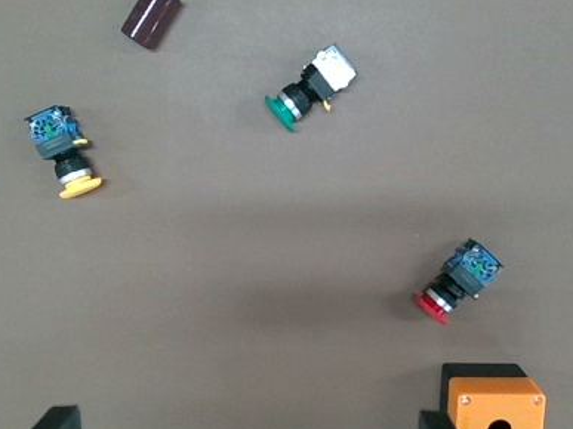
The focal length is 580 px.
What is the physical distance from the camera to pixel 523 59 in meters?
0.503

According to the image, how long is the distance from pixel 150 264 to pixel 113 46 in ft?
0.667

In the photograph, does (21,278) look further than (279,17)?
Yes

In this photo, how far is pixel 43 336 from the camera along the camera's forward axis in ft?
1.866

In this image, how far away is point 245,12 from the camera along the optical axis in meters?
0.504

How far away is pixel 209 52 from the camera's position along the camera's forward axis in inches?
20.15

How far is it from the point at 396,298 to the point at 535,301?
5.24 inches

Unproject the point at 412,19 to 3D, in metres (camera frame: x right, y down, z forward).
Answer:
(0.110, -0.171, 0.500)

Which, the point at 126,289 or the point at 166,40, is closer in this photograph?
the point at 166,40

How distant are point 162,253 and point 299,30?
0.243 m

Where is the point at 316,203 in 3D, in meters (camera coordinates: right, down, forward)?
(0.027, -0.010, 0.534)

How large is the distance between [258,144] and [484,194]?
0.214 meters

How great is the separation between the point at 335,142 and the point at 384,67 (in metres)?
0.079

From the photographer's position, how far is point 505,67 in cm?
50.5

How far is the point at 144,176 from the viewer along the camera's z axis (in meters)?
0.536

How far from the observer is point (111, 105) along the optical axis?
0.524 m

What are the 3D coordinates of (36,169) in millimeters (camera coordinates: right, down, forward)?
(-235, -42, 538)

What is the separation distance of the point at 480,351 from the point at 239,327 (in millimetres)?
236

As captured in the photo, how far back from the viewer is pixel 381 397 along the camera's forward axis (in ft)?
1.860

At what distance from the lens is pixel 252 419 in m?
0.577
